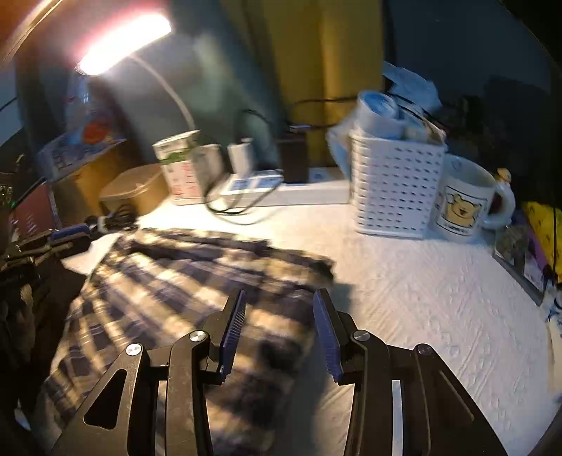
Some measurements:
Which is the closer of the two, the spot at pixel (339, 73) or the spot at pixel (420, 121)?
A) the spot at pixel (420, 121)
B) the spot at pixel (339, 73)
A
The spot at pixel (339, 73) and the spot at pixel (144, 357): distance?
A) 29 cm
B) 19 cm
A
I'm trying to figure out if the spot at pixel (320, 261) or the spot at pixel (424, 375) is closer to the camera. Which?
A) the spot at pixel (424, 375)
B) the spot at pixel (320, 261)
A
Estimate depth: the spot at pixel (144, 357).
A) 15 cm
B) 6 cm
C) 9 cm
B
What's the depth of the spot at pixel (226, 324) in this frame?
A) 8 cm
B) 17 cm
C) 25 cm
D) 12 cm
A
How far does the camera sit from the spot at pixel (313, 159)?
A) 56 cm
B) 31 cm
B
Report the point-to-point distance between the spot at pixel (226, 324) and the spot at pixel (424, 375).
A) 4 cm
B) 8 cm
B
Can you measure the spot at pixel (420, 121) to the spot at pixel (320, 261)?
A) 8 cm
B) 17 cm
B
